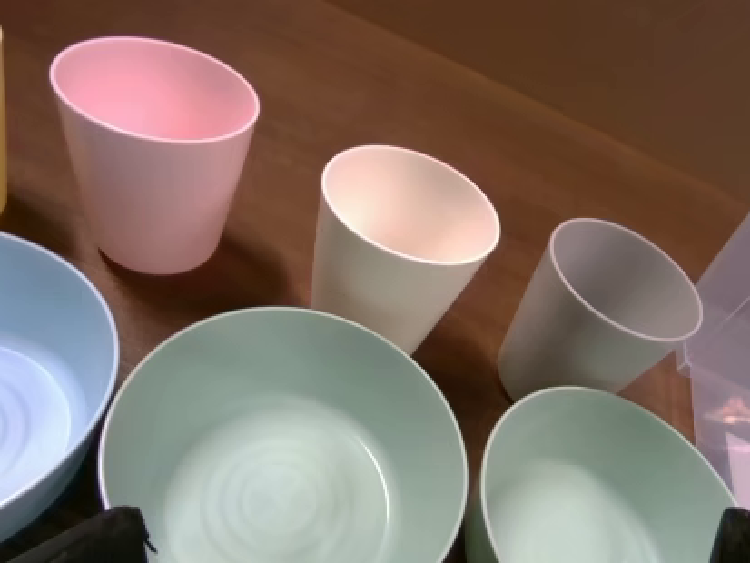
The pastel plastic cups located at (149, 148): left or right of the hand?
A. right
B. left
B. left
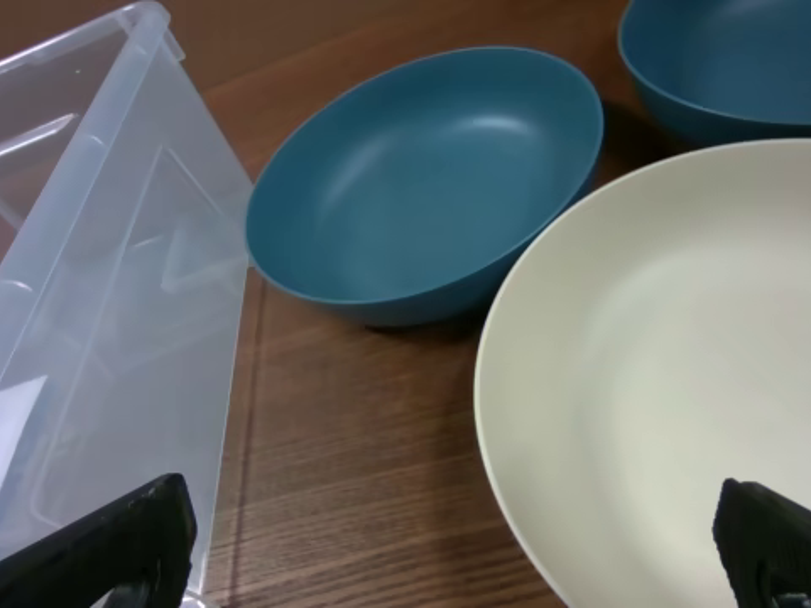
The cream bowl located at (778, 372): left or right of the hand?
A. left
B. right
B. right
